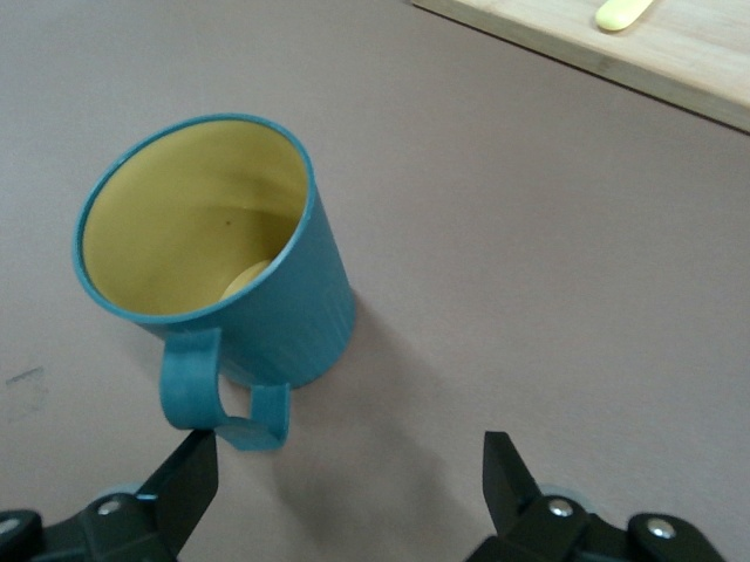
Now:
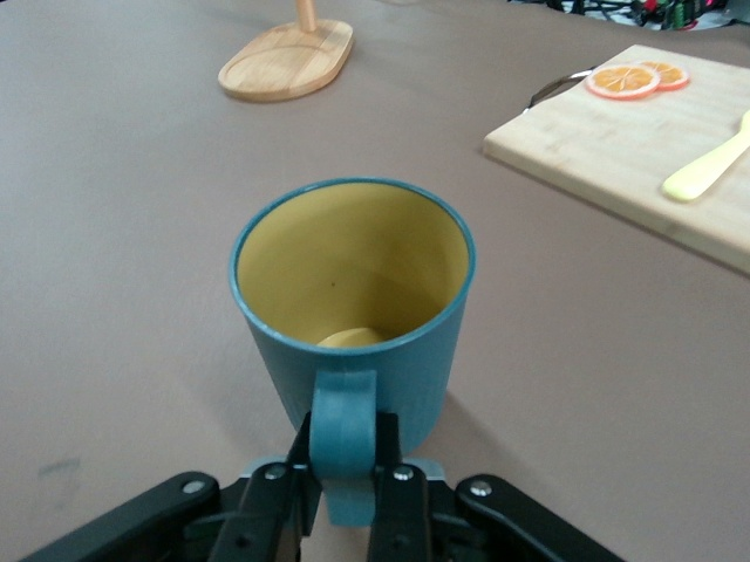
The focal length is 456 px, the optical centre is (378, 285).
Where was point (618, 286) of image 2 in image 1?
[547, 132]
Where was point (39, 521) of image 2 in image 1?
[19, 422]
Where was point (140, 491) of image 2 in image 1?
[105, 384]
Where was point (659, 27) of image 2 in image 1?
out of view
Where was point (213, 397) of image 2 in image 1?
hidden
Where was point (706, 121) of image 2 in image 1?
out of view
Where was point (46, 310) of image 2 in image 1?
out of view
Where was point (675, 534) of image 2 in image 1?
[585, 351]
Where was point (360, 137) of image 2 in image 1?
[276, 0]
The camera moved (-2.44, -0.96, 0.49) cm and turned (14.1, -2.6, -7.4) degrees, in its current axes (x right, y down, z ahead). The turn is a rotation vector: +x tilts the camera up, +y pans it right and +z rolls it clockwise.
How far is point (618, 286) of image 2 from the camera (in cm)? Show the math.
Same point in image 1: (547, 132)
Lens distortion: small
With the camera's turn undone = (547, 132) rotated by (-14.1, 2.6, 7.4) degrees = (574, 271)
Parallax in x = 574 - 618 = -44 px
Pixels from centre = 574 - 378 = 196 px
Depth = (focal length · move right - pixels from centre · move ahead) / parallax = (456 · (-2.44) - 196 · 0.49) / (-44) = (-1112.64 - 96.04) / (-44) = -1208.68 / (-44) = 27.5 cm
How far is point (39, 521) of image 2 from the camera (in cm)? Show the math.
Same point in image 1: (19, 422)
Lens distortion: small
With the camera's turn undone = (19, 422) rotated by (-14.1, 2.6, 7.4) degrees = (-4, 497)
Parallax in x = -4 - 39 = -43 px
Pixels from centre = -4 - 378 = -382 px
Depth = (focal length · move right - pixels from centre · move ahead) / parallax = (456 · (-2.44) - (-382) · 0.49) / (-43) = (-1112.64 - (-187.18)) / (-43) = -925.46 / (-43) = 21.5 cm
